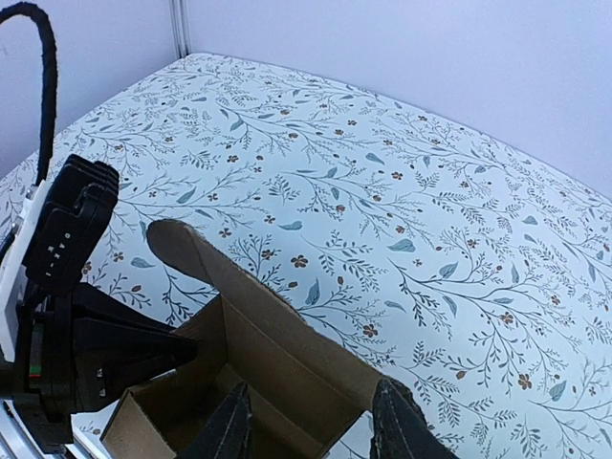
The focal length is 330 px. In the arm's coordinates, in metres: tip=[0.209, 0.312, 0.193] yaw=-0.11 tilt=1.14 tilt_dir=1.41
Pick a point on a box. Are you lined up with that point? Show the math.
Box: pixel (311, 387)
Where the gripper would land if it went straight down: (292, 431)
Gap right in the image ≈ 0.008 m
Gap up in the image ≈ 0.020 m
Image right, in the arm's axes = (cos(yaw), sin(yaw)) = (cos(-0.11), sin(-0.11)) = (0.994, -0.110)
Image up, in the arm's axes = (-sin(yaw), cos(yaw)) = (0.110, 0.994)
Move = gap right × image right + gap up × image up = 0.008 × (0.994, -0.110) + 0.020 × (0.110, 0.994) = (0.010, 0.019) m
New position = tip + move = (0.209, 0.312) + (0.010, 0.019) = (0.219, 0.331) m
Distance to move = √(0.010² + 0.019²) = 0.021 m
Lined up (within 0.02 m)? 0.021 ≥ 0.02, so no
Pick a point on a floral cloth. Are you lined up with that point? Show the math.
Floral cloth: pixel (451, 258)
Where the gripper would land if it went straight down: (292, 431)
Gap right in the image ≈ 0.188 m
Gap up in the image ≈ 0.182 m
Image right, in the arm's axes = (cos(yaw), sin(yaw)) = (cos(-0.11), sin(-0.11)) = (0.994, -0.110)
Image up, in the arm's axes = (-sin(yaw), cos(yaw)) = (0.110, 0.994)
Move = gap right × image right + gap up × image up = 0.188 × (0.994, -0.110) + 0.182 × (0.110, 0.994) = (0.207, 0.160) m
New position = tip + move = (0.209, 0.312) + (0.207, 0.160) = (0.416, 0.472) m
Distance to move = √(0.207² + 0.160²) = 0.262 m
Lined up (within 0.02 m)? 0.262 ≥ 0.02, so no
